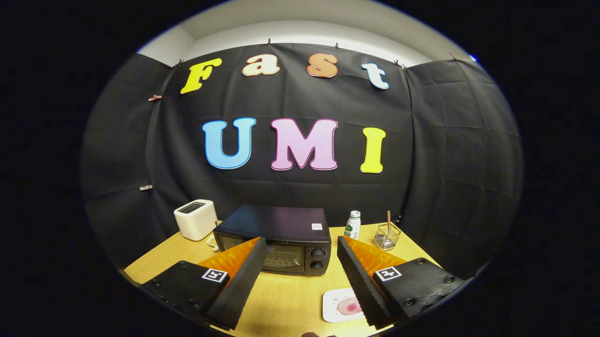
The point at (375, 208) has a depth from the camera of 36.7 in.
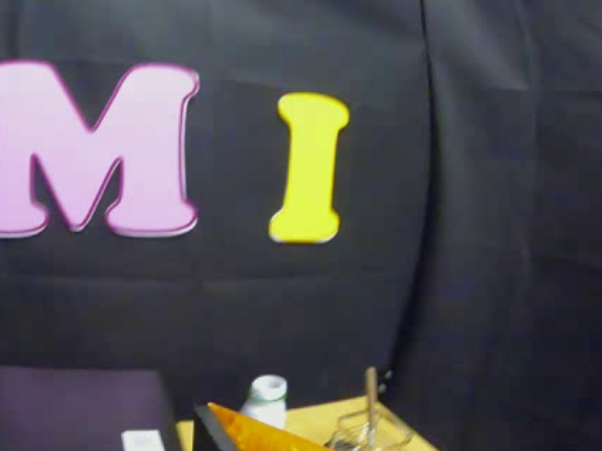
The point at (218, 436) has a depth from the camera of 4.9 in.
